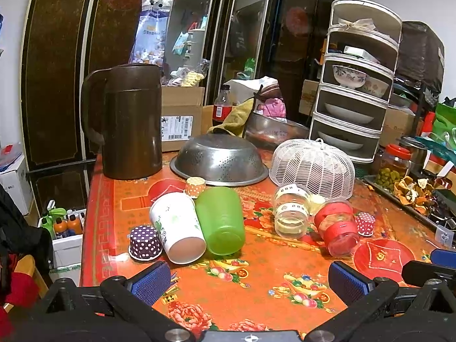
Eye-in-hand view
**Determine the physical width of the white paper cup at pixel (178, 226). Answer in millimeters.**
Best guess: 56 mm.

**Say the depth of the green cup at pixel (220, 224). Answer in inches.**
Around 12.2 in.

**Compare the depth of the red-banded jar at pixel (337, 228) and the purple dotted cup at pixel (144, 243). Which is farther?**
The more distant is the red-banded jar.

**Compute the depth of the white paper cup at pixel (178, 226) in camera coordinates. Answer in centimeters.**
That's 29.0 cm.

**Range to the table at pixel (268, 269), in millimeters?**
328 mm or so.

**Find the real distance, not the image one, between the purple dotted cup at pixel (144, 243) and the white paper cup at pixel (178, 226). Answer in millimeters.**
I'd say 54 mm.

